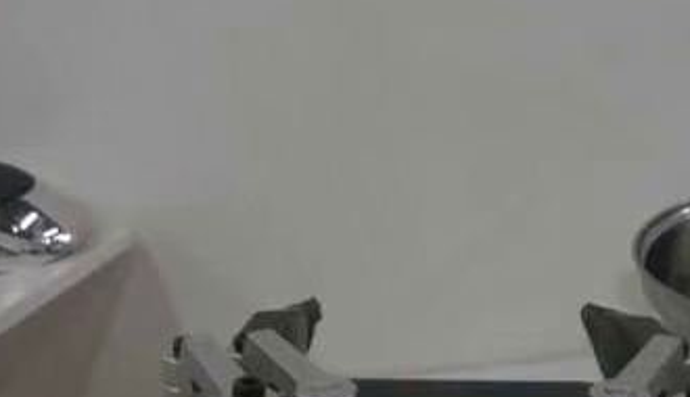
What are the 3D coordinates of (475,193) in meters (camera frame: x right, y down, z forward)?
(0.135, -0.006, 0.700)

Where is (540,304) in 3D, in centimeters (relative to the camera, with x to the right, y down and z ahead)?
(20.7, 11.1, 71.6)

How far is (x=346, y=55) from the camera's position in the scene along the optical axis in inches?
27.14

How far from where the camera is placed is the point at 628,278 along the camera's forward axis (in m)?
0.696

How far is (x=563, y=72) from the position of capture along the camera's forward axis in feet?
2.164

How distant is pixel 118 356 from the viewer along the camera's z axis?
0.803 m

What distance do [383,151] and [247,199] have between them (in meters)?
0.152

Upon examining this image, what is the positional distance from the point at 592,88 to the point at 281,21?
31.8 centimetres

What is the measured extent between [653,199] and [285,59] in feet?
1.313

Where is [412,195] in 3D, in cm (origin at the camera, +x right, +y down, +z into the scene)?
(7.2, -0.4, 71.1)

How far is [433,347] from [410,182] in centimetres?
18.2

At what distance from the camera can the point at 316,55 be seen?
0.694 m

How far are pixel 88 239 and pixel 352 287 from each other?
271 mm

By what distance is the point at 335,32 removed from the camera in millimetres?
686

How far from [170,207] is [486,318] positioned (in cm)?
35.3

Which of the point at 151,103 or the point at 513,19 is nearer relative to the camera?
the point at 513,19

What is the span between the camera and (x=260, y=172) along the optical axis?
730mm

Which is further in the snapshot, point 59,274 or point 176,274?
point 176,274

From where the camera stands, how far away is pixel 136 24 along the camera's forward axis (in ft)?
2.349

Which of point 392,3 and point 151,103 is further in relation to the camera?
point 151,103

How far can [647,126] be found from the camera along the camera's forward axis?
658mm
